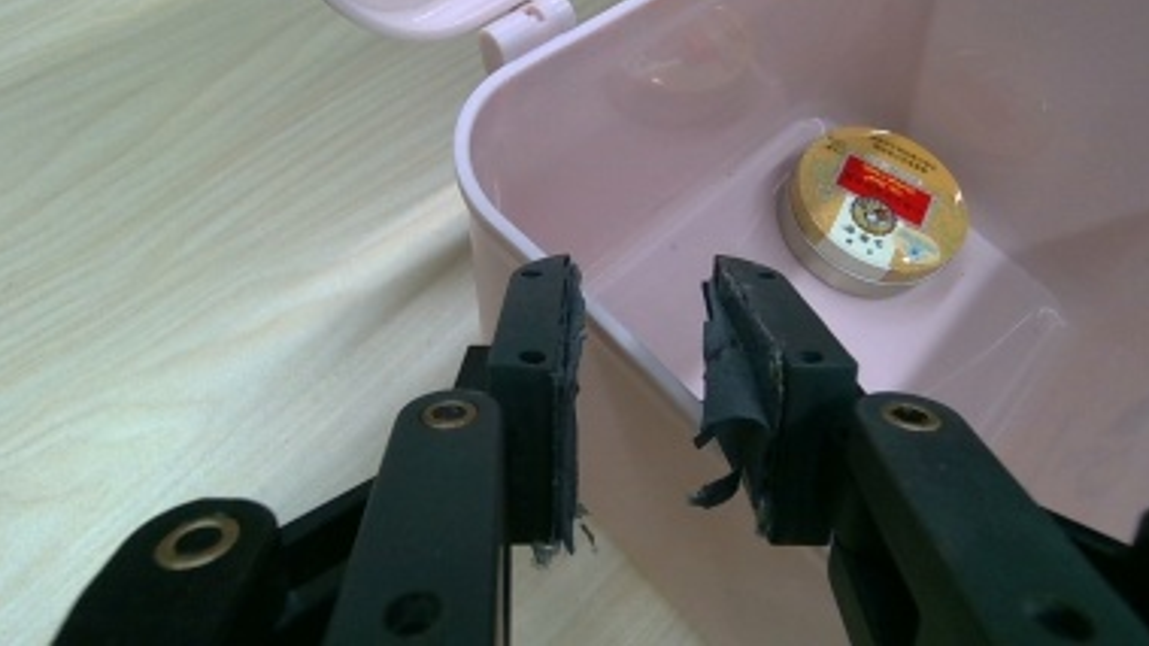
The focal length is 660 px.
Width-wise, the small round gold tin comes in at 6.7 centimetres.
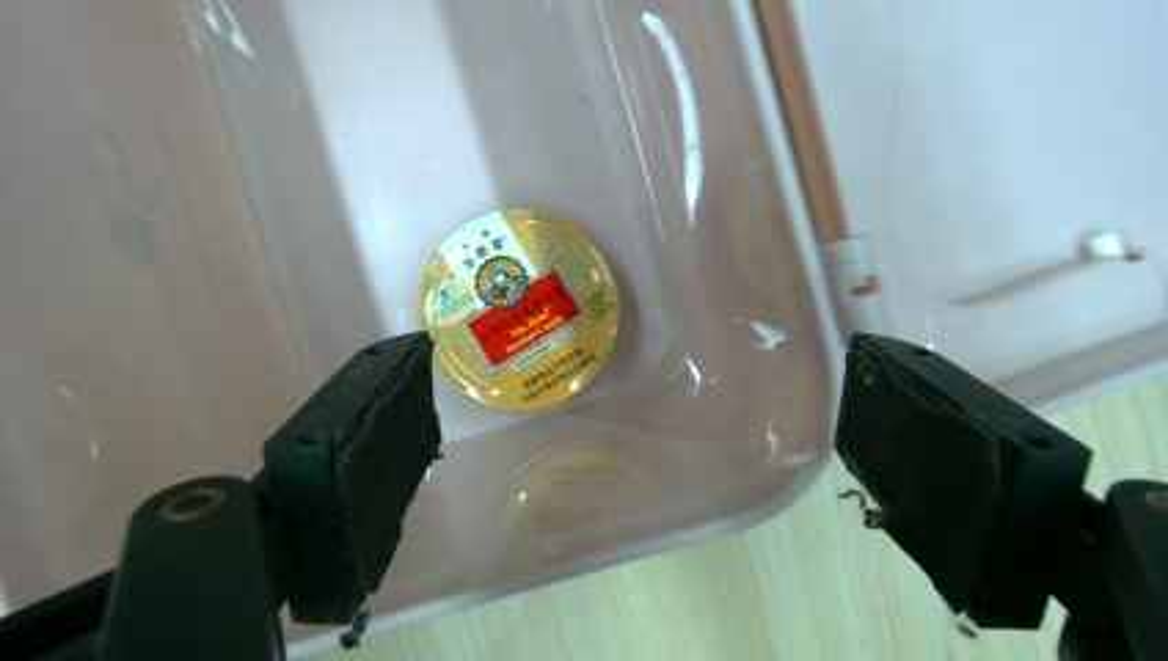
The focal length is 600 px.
Width-wise, the round gold candy tin at (x=522, y=307) comes in at 6.7 centimetres.
